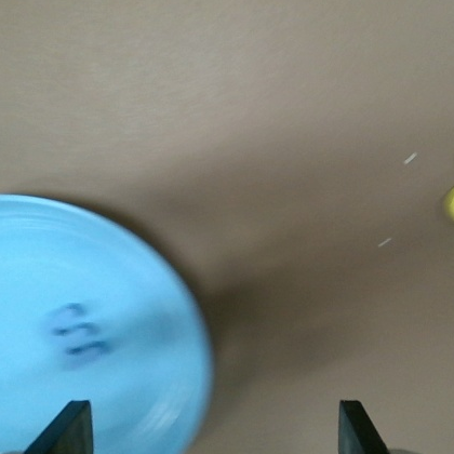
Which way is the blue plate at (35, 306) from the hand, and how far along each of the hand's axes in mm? left 108 millimeters, then up 24 millimeters, then forward 75 millimeters
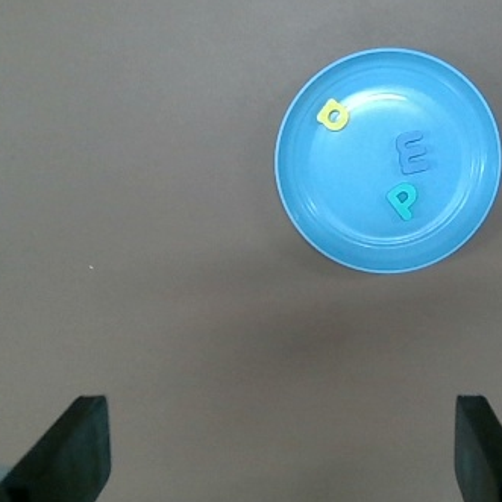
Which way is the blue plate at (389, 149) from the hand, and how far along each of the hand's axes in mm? right 70 millimeters, then up 62 millimeters, then forward 372 millimeters
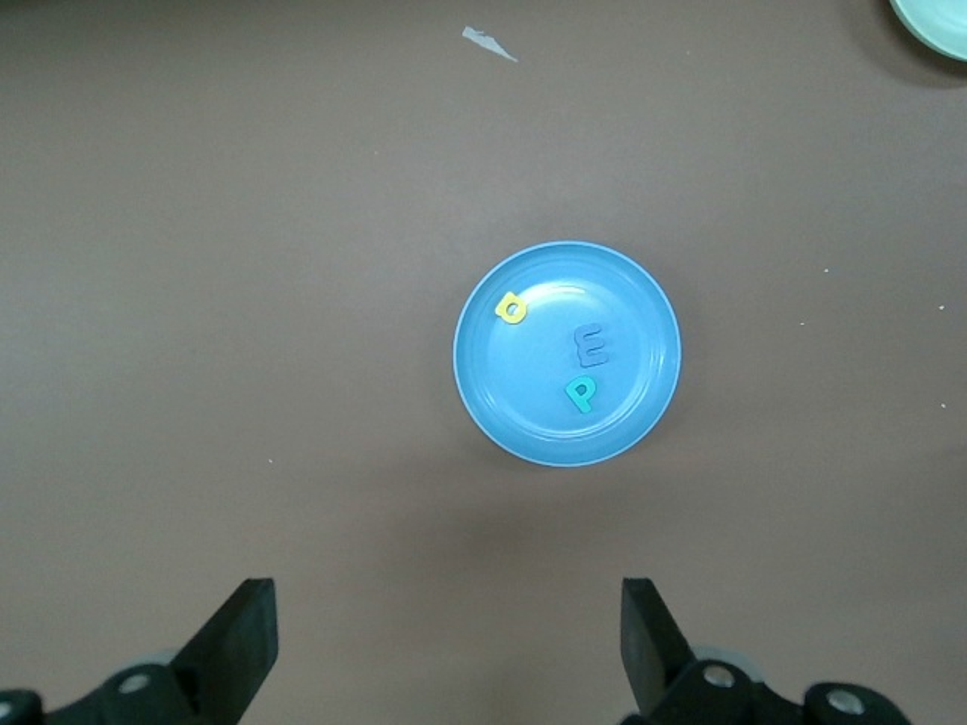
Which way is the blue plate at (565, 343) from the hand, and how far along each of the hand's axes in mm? right 79 millimeters, then up 53 millimeters, then forward 368 millimeters
